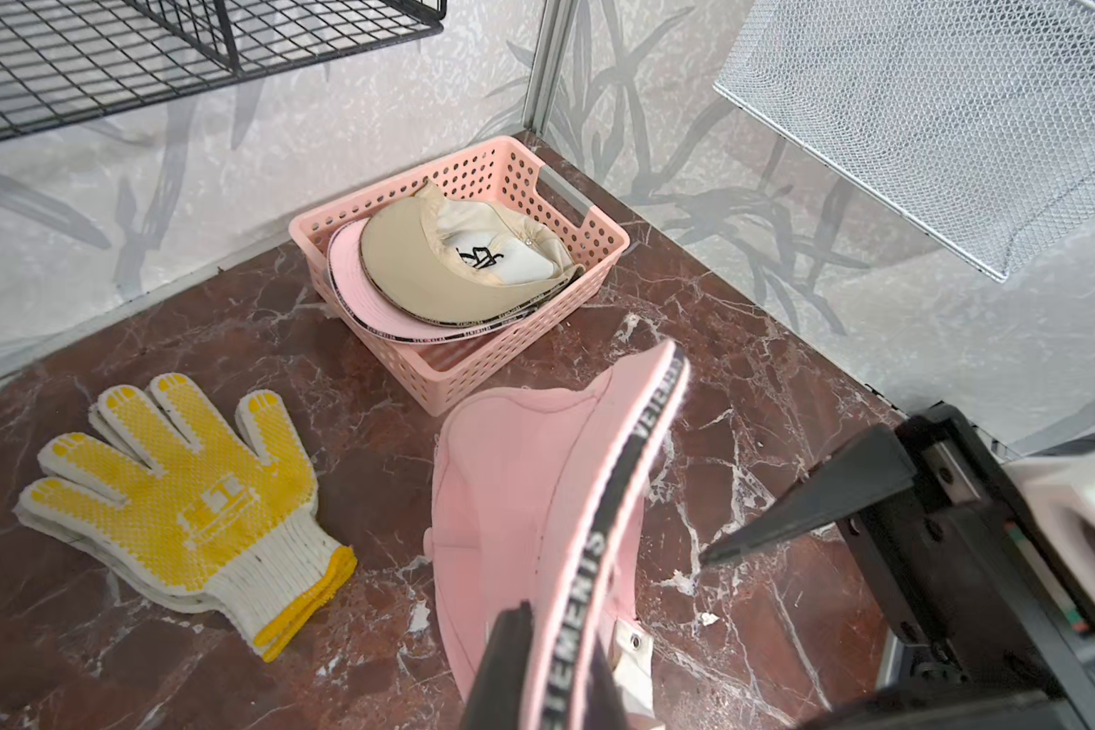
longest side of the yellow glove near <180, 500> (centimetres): 23.0
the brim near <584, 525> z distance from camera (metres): 0.076
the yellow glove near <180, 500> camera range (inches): 13.9
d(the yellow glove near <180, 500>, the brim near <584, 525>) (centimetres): 39.7
